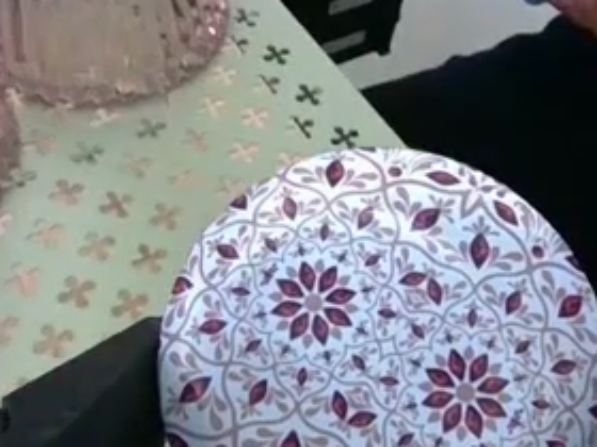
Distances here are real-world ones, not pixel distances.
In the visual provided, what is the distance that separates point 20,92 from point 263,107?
0.189 feet

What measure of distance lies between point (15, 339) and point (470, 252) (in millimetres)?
88

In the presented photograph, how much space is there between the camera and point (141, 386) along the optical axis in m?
0.090

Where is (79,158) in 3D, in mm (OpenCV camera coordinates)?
(-49, -15, 157)

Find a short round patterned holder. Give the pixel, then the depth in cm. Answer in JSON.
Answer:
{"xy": [384, 373], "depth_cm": 8.6}

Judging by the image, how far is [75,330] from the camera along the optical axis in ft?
0.440

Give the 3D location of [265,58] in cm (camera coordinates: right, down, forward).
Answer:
(-0.9, -4.3, 18.1)

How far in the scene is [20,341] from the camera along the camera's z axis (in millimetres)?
131

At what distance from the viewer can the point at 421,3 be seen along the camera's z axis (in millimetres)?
722

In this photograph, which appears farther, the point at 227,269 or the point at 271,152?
the point at 271,152

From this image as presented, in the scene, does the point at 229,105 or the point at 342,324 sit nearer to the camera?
the point at 342,324

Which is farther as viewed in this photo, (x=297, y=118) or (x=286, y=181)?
(x=297, y=118)

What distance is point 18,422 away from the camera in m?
0.071

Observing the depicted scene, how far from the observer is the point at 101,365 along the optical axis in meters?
0.087

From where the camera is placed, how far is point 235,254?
91 mm

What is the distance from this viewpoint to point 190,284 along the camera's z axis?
0.301ft

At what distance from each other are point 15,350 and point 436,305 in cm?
8.3
